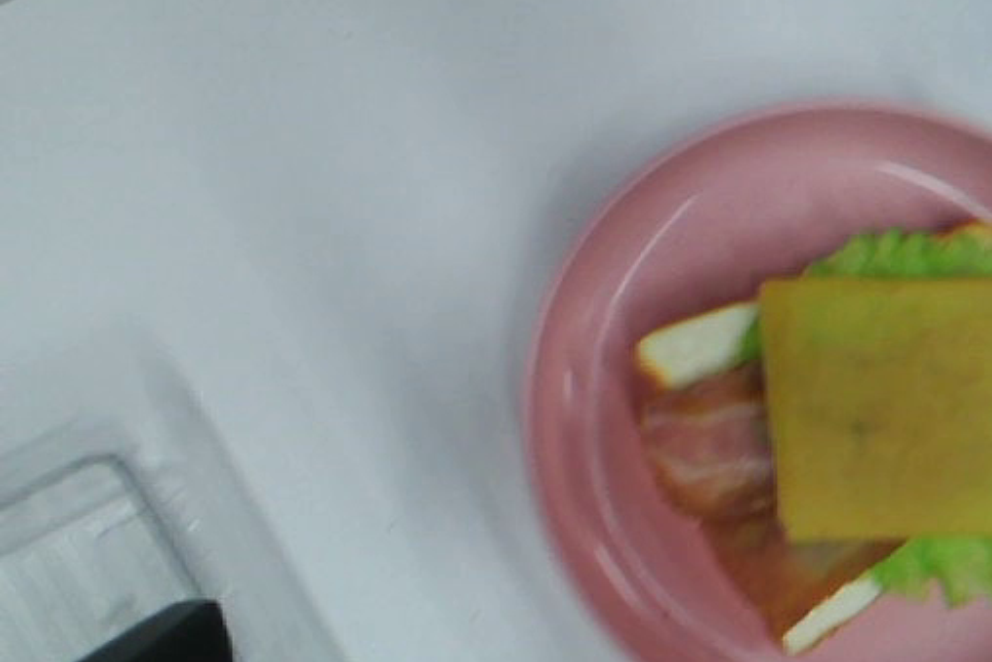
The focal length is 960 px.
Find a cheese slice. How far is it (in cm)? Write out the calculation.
Pixel: (912, 403)
Opposite edges: (907, 279), (914, 535)
Apparent span = √((914 − 907)² + (535 − 279)²) = 256 px
Physical span ≈ 7.7 cm
Depth = focal length × physical span ÷ apparent span = 960 × 7.7 ÷ 256 = 28.9 cm
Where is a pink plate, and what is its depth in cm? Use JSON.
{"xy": [770, 190], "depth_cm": 31.3}
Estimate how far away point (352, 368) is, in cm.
31.0
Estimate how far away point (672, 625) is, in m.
0.305
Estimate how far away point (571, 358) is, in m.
0.301
